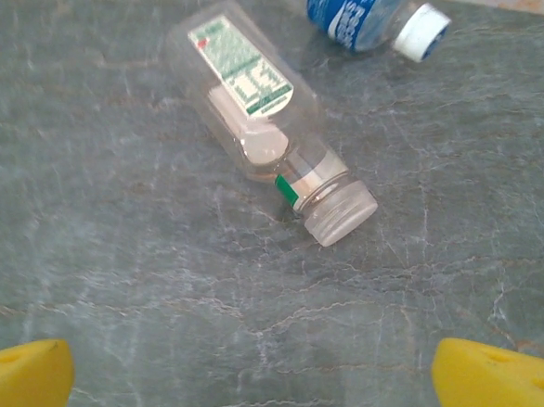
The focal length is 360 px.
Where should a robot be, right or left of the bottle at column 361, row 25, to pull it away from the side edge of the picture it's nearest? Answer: left
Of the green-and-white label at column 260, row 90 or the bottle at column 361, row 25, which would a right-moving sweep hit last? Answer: the bottle
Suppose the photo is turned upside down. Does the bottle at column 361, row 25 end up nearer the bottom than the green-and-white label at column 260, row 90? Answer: yes
